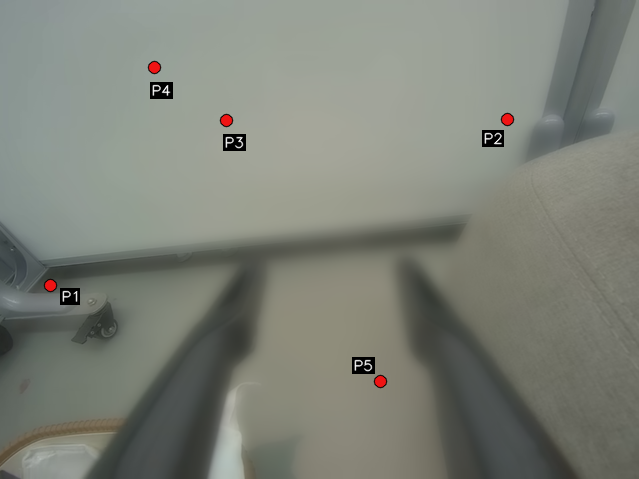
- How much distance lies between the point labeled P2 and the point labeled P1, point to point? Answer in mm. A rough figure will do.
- 949mm
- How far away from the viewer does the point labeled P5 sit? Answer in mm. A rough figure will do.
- 438mm
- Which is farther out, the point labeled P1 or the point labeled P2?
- the point labeled P1
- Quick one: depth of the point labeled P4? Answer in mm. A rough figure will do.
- 408mm
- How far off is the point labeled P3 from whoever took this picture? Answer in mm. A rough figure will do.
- 452mm
